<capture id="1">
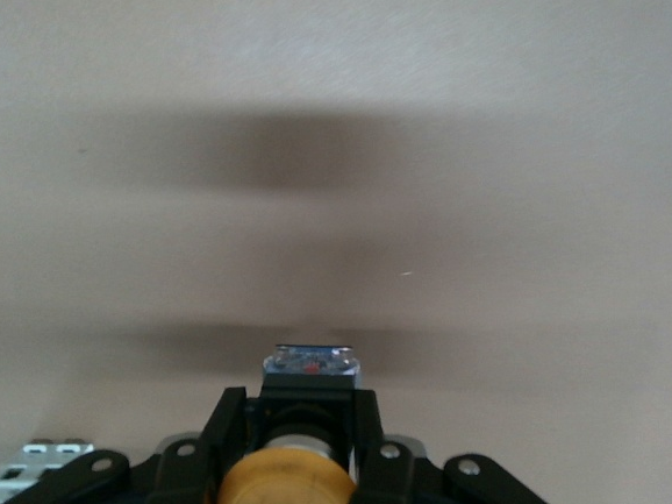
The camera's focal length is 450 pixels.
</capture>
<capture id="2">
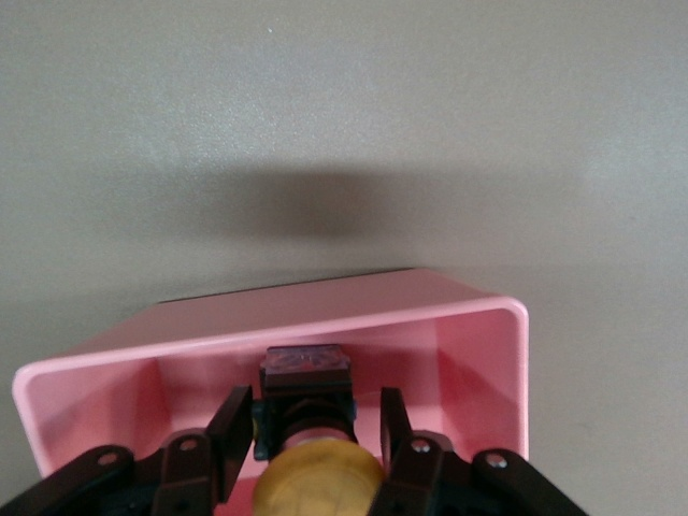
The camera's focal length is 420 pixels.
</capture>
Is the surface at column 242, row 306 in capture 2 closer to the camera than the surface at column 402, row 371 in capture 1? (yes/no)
Yes
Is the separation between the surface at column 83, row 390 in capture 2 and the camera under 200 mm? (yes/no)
Yes
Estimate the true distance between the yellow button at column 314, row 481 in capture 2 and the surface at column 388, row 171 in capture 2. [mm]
119 mm
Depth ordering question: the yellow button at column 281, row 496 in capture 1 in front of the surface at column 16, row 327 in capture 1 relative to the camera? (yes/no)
Yes
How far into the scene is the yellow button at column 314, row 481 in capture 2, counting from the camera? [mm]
111 mm
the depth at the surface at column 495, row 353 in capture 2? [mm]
139 mm
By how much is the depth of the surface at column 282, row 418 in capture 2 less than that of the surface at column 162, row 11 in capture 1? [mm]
25 mm
